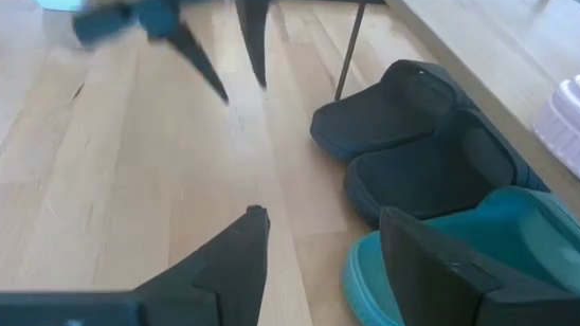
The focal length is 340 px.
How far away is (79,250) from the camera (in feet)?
0.77

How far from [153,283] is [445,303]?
56mm

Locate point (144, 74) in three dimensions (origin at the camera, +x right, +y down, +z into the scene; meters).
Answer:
(-0.166, -0.100, 0.394)

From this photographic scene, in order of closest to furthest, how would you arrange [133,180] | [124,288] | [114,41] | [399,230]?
[399,230] → [124,288] → [133,180] → [114,41]

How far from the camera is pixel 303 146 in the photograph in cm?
34.1

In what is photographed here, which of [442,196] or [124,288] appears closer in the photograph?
[124,288]

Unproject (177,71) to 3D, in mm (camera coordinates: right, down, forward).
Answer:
(-132, -107, 406)

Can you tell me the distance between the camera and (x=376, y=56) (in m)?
0.50

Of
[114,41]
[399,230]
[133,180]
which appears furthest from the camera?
[114,41]

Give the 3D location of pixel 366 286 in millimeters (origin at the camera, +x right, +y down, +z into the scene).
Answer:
(50, 81, 220)

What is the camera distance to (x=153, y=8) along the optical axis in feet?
0.78

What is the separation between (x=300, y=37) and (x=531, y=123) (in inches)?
15.97

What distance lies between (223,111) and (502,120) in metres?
0.27

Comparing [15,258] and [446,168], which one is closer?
[15,258]

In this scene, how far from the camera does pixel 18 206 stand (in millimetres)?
252

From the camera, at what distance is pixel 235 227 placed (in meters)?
0.09

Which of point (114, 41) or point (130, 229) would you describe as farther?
point (114, 41)

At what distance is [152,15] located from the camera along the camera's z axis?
241 mm

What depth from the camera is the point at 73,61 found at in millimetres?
393

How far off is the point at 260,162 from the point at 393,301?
0.16m

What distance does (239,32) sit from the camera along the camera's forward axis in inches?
19.52

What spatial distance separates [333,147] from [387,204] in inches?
3.02

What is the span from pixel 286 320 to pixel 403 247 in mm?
159
